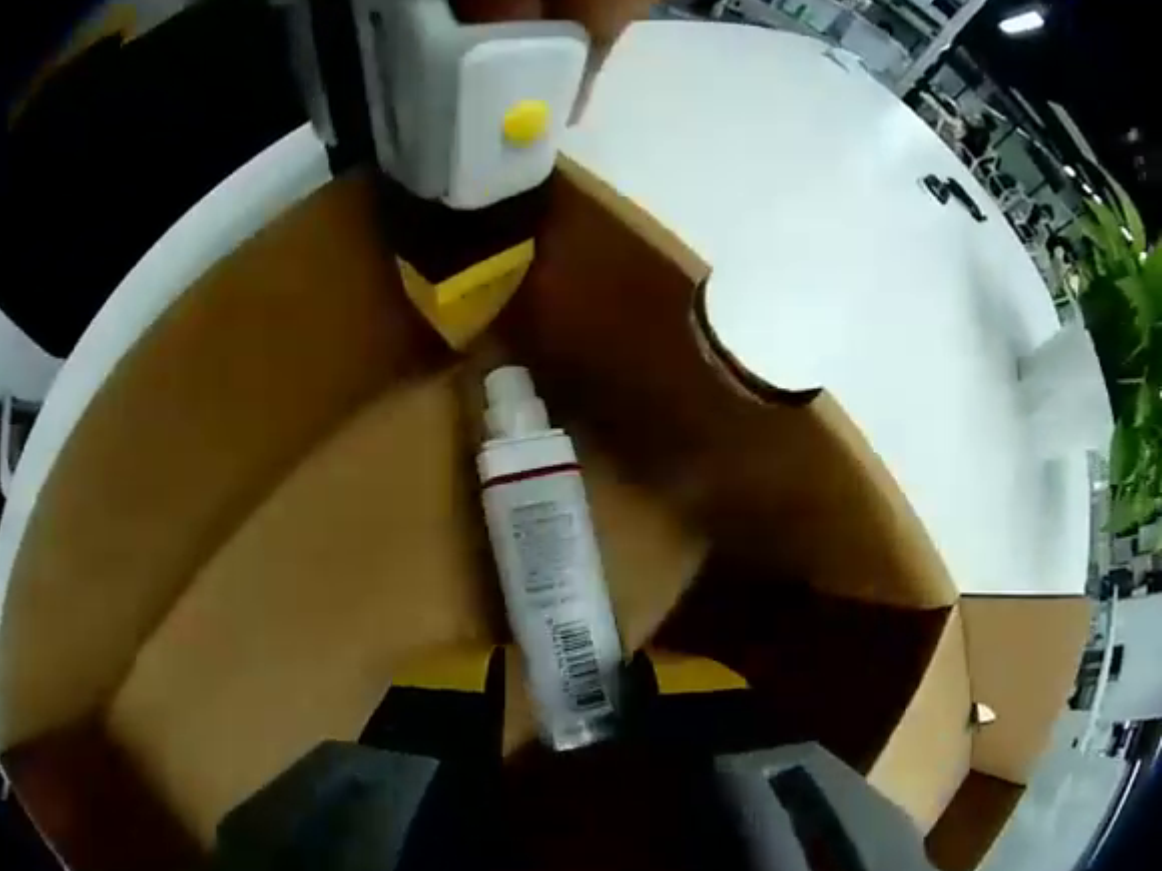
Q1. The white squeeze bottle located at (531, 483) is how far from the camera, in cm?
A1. Its depth is about 12.3 cm.

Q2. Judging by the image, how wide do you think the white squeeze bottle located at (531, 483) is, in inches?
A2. Best guess: 1.1 in.

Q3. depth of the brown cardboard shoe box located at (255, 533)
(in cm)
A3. The depth is 12.9 cm.

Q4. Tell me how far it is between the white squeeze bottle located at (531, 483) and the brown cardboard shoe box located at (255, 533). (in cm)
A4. Approximately 10.8 cm.

